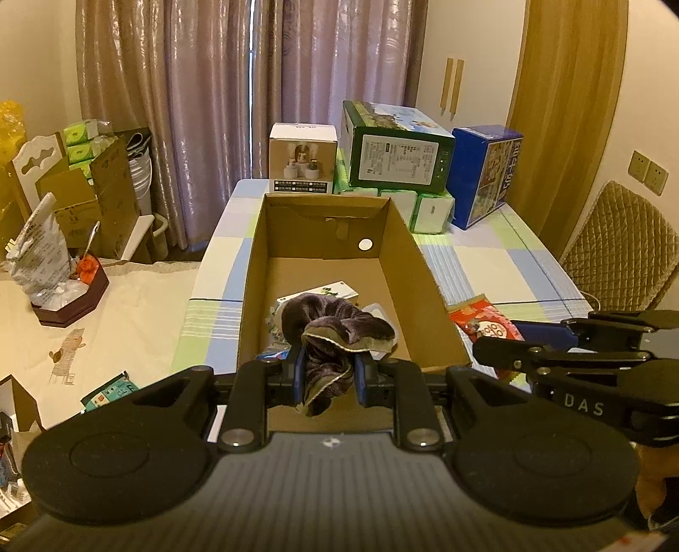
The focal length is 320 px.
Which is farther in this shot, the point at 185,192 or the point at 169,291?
the point at 185,192

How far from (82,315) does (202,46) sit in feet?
4.371

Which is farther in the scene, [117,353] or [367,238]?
[117,353]

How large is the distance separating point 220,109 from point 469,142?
129.9cm

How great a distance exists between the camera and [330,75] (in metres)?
1.345

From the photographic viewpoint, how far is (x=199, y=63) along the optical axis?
4.075ft

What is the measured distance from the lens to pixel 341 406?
305 mm

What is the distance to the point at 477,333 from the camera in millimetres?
194

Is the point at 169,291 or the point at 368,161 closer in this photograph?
the point at 368,161

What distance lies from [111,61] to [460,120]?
1.795 m

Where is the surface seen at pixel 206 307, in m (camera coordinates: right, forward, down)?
(-0.202, 0.482, 0.061)

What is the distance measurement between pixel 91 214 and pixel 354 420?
3.642ft

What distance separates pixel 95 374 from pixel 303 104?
4.780 feet

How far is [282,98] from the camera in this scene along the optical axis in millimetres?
1428

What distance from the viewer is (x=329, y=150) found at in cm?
60.5

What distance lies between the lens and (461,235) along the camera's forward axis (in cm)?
71.1

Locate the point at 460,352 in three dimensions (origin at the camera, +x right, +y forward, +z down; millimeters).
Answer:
(129, 291, 83)

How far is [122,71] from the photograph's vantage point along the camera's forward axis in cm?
117.6

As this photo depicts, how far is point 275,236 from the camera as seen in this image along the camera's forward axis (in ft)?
1.833

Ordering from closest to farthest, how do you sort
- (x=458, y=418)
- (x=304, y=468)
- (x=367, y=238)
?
(x=304, y=468) → (x=458, y=418) → (x=367, y=238)

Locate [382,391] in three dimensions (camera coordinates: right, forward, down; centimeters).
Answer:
(1.7, 9.8, 4.0)

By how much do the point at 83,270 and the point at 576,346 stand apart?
1186mm

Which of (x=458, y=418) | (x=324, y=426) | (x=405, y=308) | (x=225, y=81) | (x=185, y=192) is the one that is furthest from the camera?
(x=185, y=192)
